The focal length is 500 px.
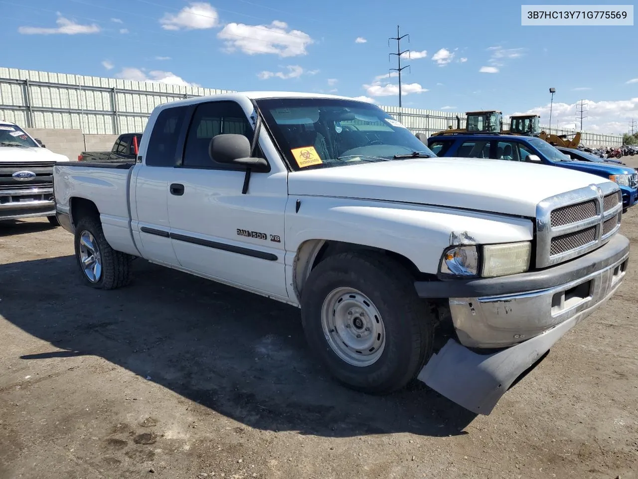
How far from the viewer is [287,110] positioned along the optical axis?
153 inches

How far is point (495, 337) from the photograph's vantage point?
2664mm

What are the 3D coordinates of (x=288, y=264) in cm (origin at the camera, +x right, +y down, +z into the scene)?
(-21, 18, 348)

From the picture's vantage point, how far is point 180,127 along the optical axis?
450 centimetres

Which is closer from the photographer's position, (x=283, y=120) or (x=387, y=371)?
(x=387, y=371)

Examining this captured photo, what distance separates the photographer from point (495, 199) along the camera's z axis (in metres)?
2.70

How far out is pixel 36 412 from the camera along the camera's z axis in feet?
10.2

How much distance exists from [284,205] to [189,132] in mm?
1494

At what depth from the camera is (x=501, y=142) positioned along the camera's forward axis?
10.4 metres

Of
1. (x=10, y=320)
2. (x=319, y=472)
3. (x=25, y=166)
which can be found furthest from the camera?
(x=25, y=166)

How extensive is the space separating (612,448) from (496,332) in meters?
0.89

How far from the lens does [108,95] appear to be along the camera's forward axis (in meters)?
23.5

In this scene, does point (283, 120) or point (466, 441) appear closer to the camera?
point (466, 441)

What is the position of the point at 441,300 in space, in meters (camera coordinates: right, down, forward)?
(0.71, 0.35, 2.87)

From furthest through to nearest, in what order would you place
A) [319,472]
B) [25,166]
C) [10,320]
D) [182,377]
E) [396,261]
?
1. [25,166]
2. [10,320]
3. [182,377]
4. [396,261]
5. [319,472]

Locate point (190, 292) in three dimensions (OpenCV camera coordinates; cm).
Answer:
(-143, 58, 553)

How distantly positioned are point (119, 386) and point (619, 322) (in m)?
4.23

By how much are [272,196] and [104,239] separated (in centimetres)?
279

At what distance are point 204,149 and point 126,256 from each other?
2060mm

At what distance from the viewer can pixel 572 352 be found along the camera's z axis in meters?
3.88

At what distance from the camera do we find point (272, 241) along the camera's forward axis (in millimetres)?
3562

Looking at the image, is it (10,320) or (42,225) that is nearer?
(10,320)

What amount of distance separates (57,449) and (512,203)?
2800mm
